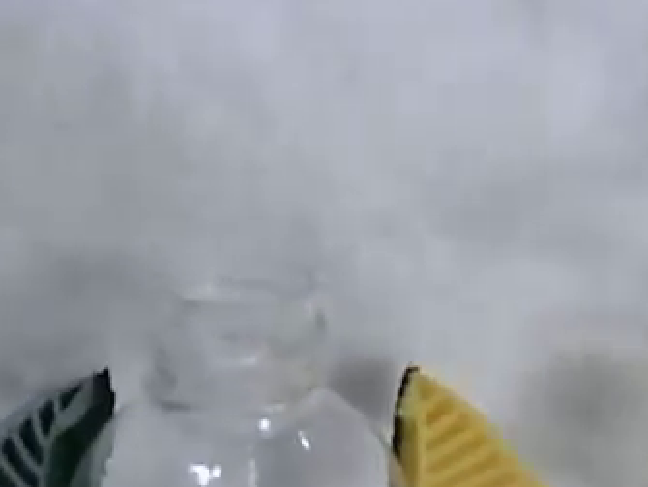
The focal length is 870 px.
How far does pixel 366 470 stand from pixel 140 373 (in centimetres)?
3.8

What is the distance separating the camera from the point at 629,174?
0.12m

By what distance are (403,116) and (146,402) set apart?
0.183 ft

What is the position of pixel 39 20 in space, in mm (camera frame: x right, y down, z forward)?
(-36, -28, 109)

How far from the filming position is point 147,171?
4.52 inches

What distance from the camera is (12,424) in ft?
0.38

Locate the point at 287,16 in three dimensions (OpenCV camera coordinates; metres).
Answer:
(-0.005, -0.029, 0.112)

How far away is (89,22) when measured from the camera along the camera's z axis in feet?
0.36

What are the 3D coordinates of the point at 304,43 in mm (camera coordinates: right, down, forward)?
(-3, -25, 113)

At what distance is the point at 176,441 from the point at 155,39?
5.9cm

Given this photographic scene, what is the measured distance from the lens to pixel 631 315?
4.99 inches

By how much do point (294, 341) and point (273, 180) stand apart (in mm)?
25

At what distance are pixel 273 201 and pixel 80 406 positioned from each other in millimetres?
40

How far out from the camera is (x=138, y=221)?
11.6cm

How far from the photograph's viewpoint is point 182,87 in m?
0.11

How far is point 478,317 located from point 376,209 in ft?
0.07

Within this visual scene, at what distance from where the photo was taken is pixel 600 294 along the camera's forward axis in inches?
4.94

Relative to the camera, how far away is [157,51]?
111 mm
